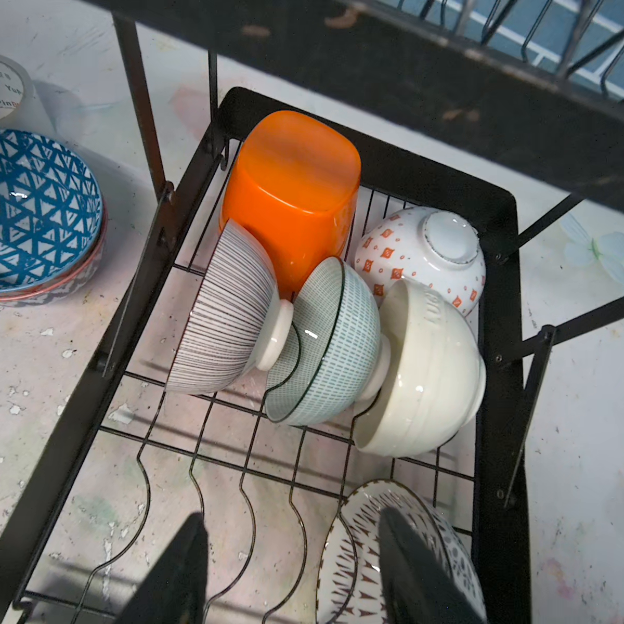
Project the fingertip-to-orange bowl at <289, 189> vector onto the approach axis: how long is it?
191 millimetres

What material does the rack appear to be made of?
The rack appears to be made of black metal.

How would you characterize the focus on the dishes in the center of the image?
Reasonably sharp and clear

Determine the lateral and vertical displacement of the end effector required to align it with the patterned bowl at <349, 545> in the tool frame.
Right by 43 millimetres / down by 149 millimetres

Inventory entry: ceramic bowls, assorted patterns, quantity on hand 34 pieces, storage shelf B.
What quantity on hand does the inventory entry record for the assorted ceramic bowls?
The entry records a quantity of 34 pieces.

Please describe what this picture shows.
The picture shows a gripper's view from above of a black wire dish rack holding several patterned bowls, a cream bowl and an orange container, with more dishes on the surface to the left.

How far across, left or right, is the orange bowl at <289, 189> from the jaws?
Right by 3 millimetres

